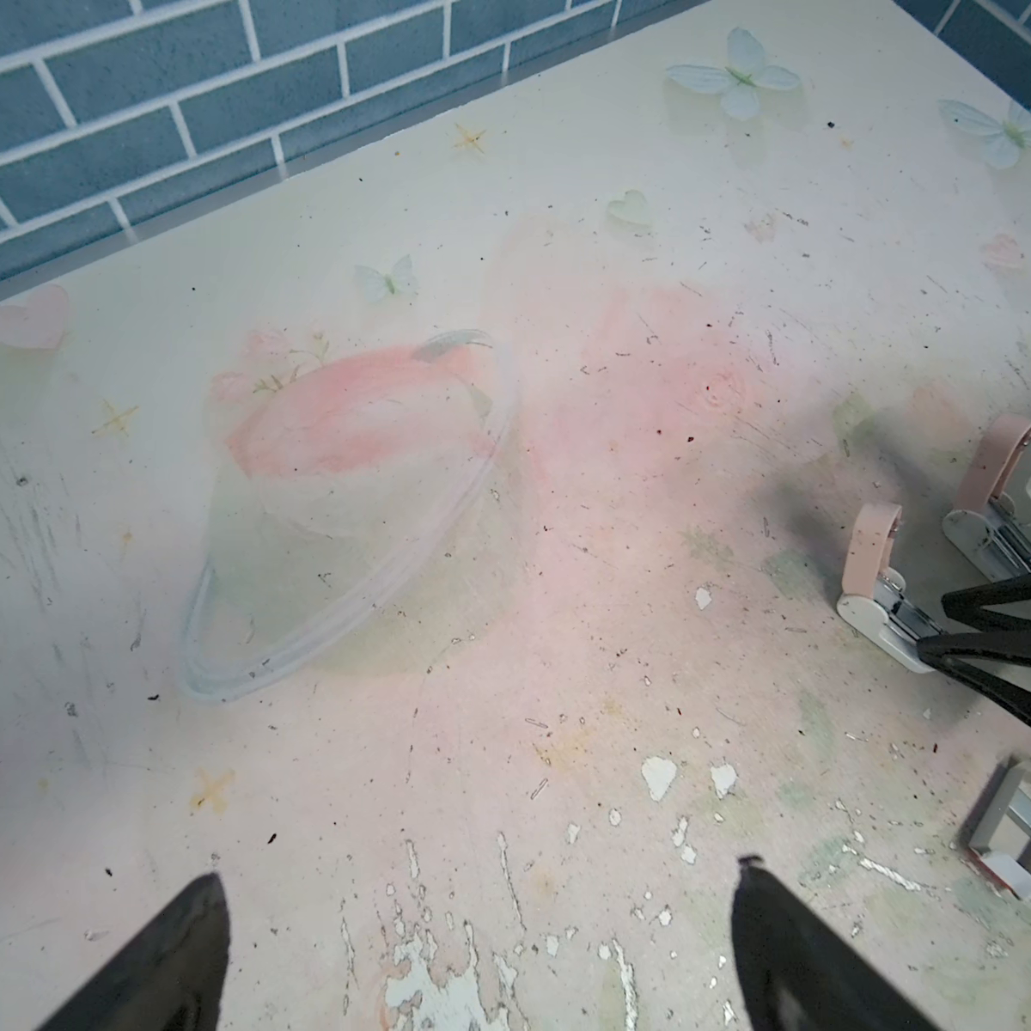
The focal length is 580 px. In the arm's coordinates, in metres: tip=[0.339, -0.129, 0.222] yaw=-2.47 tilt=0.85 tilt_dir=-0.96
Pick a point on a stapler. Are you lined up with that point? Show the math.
Stapler: at (875, 572)
Where the gripper would land if lowered straight down: (440, 841)
Gap right in the picture ~ 0.231 m
Gap up in the picture ~ 0.122 m
Picture right, in the arm's axes = (cos(yaw), sin(yaw)) = (cos(-2.47), sin(-2.47)) = (-0.783, -0.622)
Picture up, in the arm's axes = (-sin(yaw), cos(yaw)) = (0.622, -0.783)
Move = gap right * picture right + gap up * picture up = 0.231 * (-0.783, -0.622) + 0.122 * (0.622, -0.783) = (-0.105, -0.239) m
Goal = tip + move = (0.339, -0.129) + (-0.105, -0.239) = (0.234, -0.368) m
Length of the move = sqrt((-0.105)**2 + (-0.239)**2) = 0.261 m
Lined up (within 0.02 m)? 0.261 >= 0.02, so no
